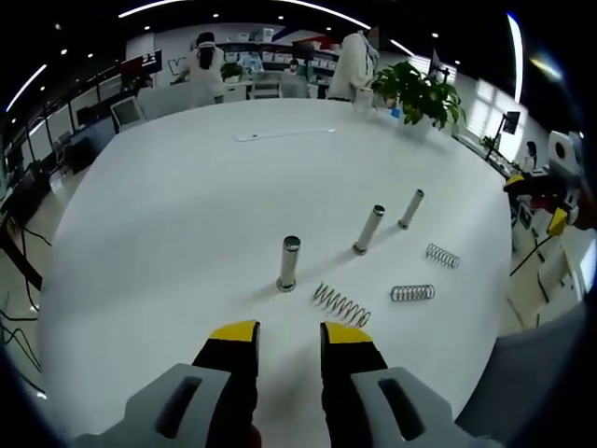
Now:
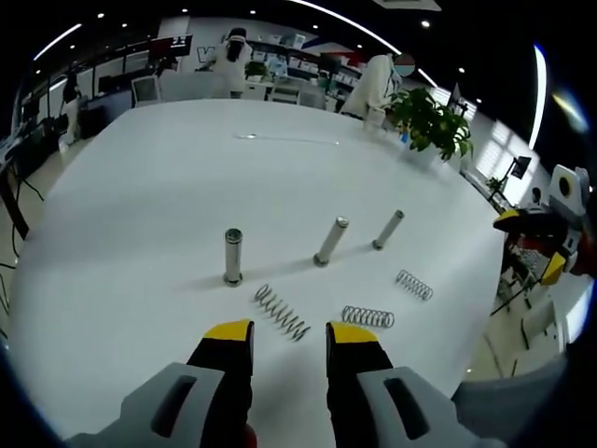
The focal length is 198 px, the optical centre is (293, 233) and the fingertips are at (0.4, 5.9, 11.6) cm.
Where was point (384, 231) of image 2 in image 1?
[408, 210]
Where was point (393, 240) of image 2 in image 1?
[416, 217]
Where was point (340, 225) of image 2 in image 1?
[377, 214]
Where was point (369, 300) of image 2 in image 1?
[409, 277]
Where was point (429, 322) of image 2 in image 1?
[461, 288]
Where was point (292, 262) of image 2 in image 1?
[334, 256]
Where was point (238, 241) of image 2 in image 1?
[297, 247]
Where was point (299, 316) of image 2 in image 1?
[358, 304]
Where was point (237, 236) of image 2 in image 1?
[296, 243]
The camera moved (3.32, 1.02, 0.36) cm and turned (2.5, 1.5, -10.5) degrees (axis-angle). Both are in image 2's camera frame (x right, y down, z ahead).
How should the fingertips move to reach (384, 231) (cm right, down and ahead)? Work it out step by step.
Same point in image 1: (408, 210)
Lens distortion: too large to triangulate
Depth ≈ 22.6 cm
Right of the camera ≈ 11.3 cm
Down from the camera ≈ -0.3 cm
Offset = (right, down, depth) − fingertips = (11.3, -0.3, 22.6) − (0.4, 5.9, 11.6) = (10.9, -6.2, 11.0) cm
Between the fingers? no
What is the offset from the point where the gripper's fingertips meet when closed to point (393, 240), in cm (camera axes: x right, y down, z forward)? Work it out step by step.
Same point in image 1: (416, 217)
Lens distortion: too large to triangulate
Depth ≈ 26.4 cm
Right of the camera ≈ 14.6 cm
Down from the camera ≈ 1.0 cm
Offset = (right, down, depth) − fingertips = (14.6, 1.0, 26.4) − (0.4, 5.9, 11.6) = (14.2, -4.9, 14.8) cm
Between the fingers? no
